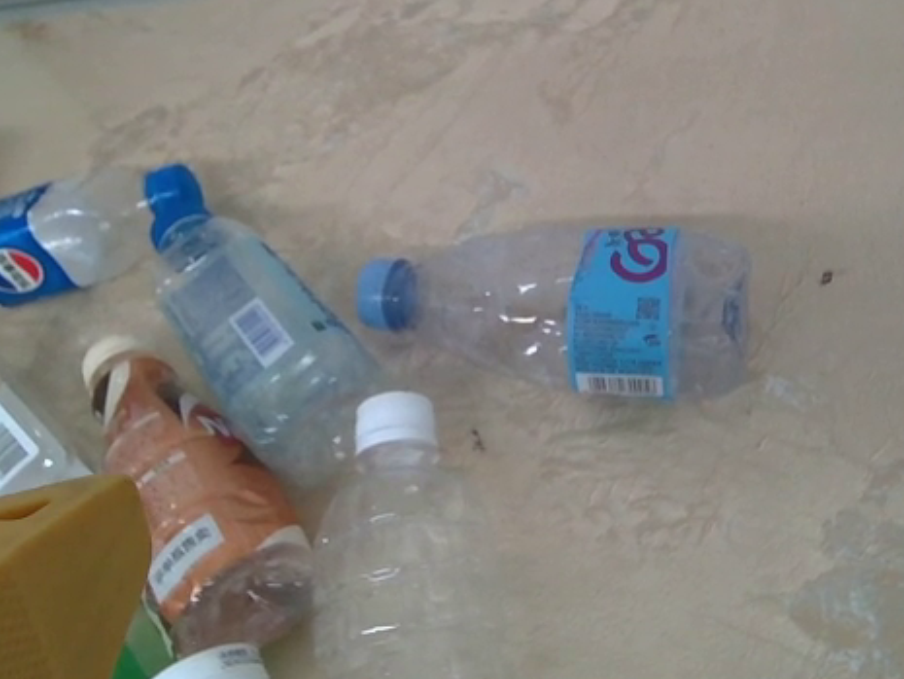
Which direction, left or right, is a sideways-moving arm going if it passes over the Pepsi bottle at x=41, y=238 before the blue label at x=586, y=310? right
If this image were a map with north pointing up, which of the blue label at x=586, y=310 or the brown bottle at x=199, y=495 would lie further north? the blue label
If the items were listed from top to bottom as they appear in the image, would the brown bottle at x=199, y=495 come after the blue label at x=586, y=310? yes
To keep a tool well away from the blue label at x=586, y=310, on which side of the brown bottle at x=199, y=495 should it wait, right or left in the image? left
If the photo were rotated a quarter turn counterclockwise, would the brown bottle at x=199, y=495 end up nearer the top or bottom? bottom
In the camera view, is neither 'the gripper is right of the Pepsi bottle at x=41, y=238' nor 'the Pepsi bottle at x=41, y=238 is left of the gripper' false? yes
